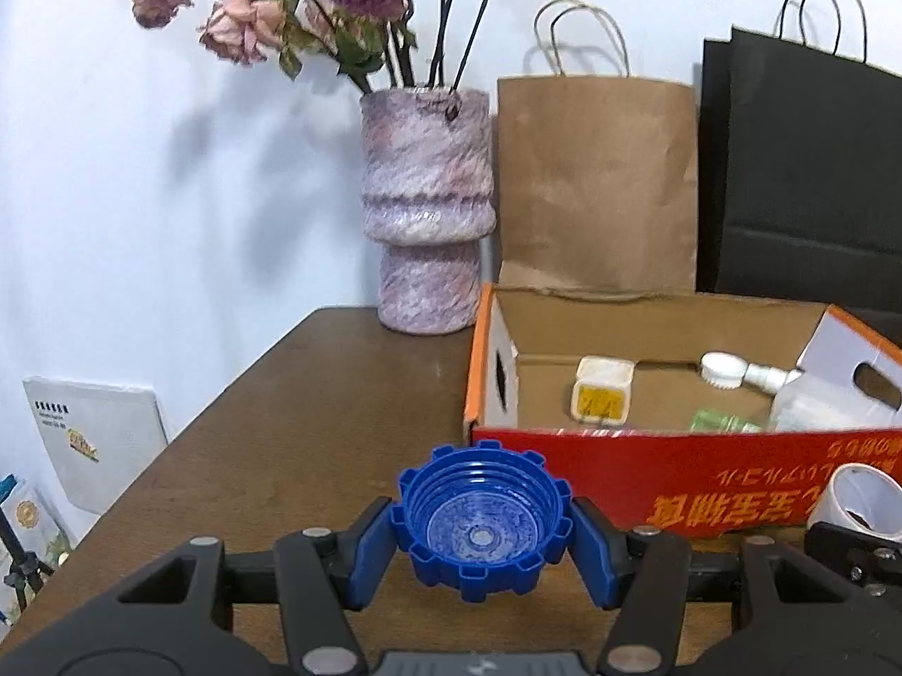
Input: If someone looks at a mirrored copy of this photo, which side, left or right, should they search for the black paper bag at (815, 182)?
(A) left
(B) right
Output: (A) left
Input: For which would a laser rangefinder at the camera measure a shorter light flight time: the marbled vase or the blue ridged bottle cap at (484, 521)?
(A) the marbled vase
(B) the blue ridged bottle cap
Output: (B) the blue ridged bottle cap
